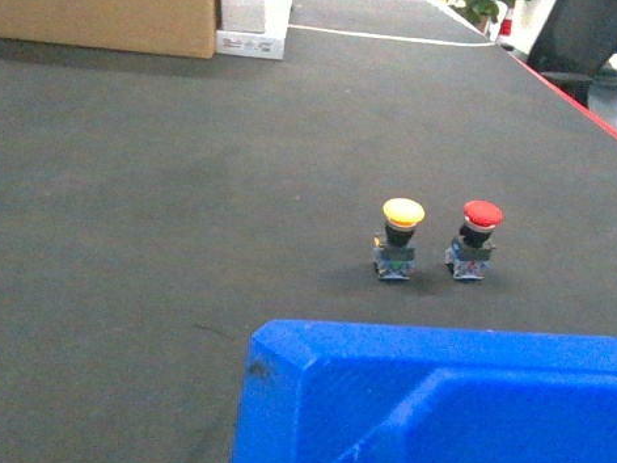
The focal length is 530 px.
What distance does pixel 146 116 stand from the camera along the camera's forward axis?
829mm

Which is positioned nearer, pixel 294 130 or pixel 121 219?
pixel 121 219

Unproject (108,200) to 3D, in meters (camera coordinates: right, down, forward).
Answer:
(-0.225, -0.035, 0.621)

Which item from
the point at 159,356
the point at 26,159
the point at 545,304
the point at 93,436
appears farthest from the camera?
the point at 26,159

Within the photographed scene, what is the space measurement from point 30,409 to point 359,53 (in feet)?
3.535

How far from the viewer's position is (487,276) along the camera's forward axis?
0.546 metres

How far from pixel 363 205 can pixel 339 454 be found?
1.966ft

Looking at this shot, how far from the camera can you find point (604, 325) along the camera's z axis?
1.626 ft

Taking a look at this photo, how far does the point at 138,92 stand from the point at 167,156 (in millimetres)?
237

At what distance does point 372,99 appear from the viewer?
997 mm

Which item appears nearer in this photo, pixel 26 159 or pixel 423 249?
pixel 423 249

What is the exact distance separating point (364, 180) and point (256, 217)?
0.588 ft

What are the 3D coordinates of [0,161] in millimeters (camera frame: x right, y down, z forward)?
(-370, -83, 674)

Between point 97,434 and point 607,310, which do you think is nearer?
point 97,434

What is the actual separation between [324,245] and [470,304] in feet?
0.544

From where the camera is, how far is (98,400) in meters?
0.389

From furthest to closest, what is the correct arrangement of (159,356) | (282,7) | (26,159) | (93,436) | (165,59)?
(282,7), (165,59), (26,159), (159,356), (93,436)

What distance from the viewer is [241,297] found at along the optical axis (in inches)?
19.43

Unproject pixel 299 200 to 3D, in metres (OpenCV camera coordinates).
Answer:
(-0.010, -0.038, 0.653)

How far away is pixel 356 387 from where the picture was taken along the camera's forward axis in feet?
0.225

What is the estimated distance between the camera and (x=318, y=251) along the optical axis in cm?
56.1

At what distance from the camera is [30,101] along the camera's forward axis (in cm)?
83.4
